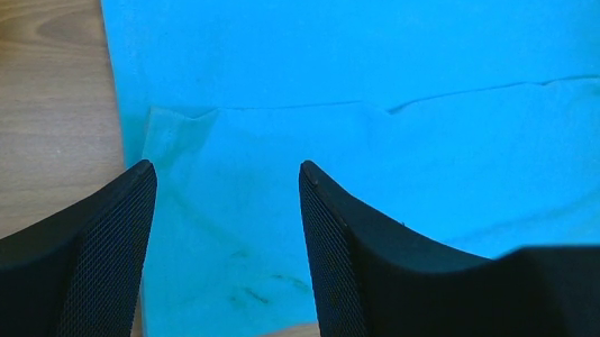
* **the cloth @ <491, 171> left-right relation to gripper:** right
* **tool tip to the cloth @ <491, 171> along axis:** 81 mm
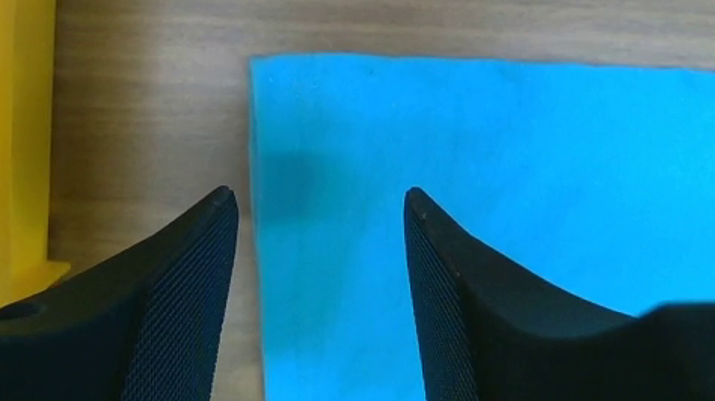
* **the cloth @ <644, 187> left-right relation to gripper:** right
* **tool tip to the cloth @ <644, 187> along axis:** 28 mm
